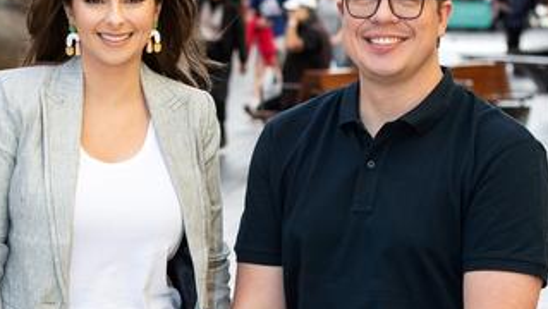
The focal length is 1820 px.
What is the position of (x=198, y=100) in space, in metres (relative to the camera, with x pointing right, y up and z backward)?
(-0.16, 0.11, -3.87)

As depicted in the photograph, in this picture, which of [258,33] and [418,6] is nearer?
[418,6]

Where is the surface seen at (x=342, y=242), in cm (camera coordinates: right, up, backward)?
(13, -17, -354)

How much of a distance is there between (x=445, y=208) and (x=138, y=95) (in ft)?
2.41

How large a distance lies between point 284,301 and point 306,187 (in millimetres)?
266

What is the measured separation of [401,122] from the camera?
3.57 m

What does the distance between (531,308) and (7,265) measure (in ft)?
3.44

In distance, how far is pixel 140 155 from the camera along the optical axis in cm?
371

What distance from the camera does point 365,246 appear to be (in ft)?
11.5

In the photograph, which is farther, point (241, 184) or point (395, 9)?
point (241, 184)

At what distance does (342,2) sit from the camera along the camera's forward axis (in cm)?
366

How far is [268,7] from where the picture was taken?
26667 millimetres

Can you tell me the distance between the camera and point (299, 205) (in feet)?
12.0

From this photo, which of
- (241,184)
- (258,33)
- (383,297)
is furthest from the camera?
(258,33)

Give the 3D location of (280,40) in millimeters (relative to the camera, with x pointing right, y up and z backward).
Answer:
(103, 1727, -27628)

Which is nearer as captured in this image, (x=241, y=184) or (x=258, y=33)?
(x=241, y=184)

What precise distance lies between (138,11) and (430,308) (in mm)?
851

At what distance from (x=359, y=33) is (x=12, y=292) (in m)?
0.86

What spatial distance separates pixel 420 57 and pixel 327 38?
13.7 meters

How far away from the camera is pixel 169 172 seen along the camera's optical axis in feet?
12.2

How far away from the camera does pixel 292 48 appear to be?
17.4m

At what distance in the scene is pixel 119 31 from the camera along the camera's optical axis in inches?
146

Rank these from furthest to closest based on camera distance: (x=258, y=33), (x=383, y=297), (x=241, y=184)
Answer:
1. (x=258, y=33)
2. (x=241, y=184)
3. (x=383, y=297)
